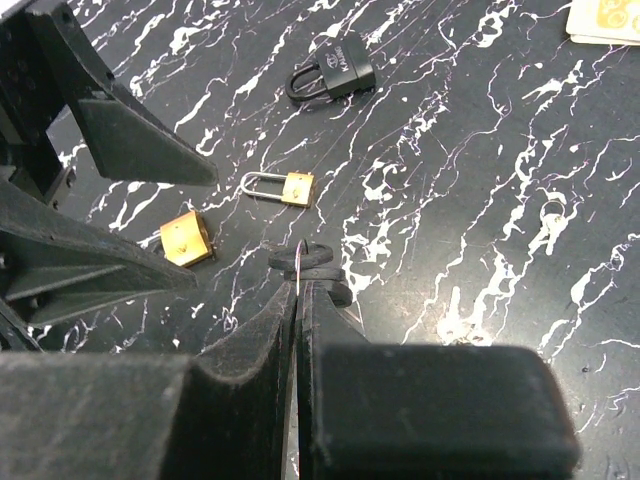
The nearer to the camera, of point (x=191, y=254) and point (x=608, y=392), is point (x=608, y=392).
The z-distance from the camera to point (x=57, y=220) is 6.3 in.
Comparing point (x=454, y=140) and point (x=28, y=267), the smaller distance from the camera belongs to point (x=28, y=267).
